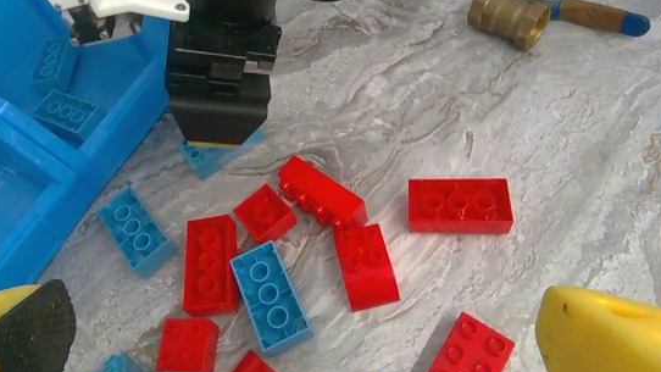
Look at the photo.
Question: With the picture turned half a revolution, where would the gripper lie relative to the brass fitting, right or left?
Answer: right

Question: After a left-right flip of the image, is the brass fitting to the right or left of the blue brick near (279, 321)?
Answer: left

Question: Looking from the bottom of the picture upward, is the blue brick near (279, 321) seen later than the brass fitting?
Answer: no

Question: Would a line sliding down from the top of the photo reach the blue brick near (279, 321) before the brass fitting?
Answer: no

